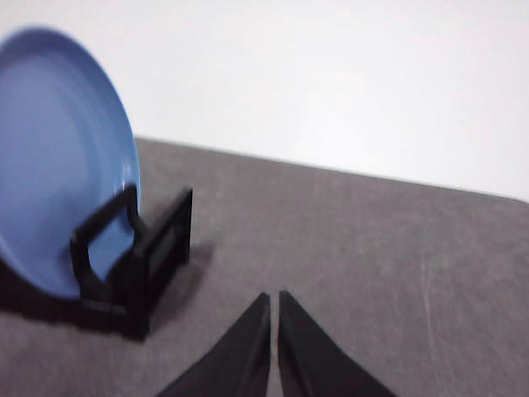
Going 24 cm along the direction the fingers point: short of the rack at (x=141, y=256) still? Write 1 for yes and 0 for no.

0

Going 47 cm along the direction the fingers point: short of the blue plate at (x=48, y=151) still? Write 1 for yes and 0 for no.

0

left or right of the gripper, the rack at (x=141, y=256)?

Left.

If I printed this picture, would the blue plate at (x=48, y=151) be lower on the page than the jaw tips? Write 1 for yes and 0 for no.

0.

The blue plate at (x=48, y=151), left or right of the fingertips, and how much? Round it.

Left: 18 cm.

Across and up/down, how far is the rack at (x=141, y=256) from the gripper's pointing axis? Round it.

Left: 9 cm; down: 6 cm.

